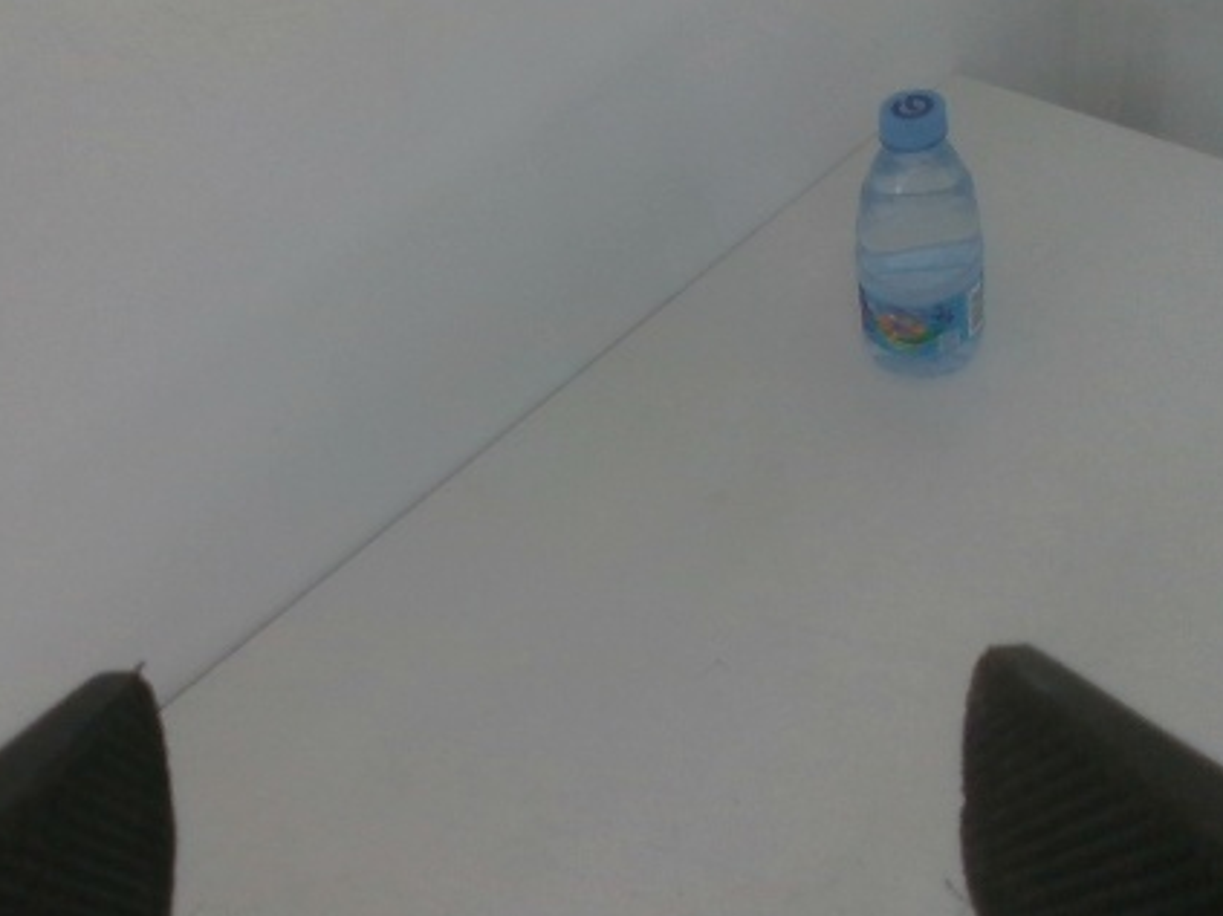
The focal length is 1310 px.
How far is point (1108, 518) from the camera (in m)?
0.64
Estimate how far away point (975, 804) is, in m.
0.12
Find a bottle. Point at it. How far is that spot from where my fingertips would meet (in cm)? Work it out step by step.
Where the fingertips would meet: pixel (578, 741), depth ≈ 11.9 cm
Bottle: pixel (917, 212), depth ≈ 65.3 cm
Forward = object depth − fingertip depth = 65.3 − 11.9 = 53.4 cm
Right of the fingertips ≈ 18.6 cm
Down from the fingertips ≈ -13.6 cm
Straight-line distance = √(forward² + right² + down²) = √(53.4² + 18.6² + (-13.6)²) = 58.2 cm
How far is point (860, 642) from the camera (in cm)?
63.0
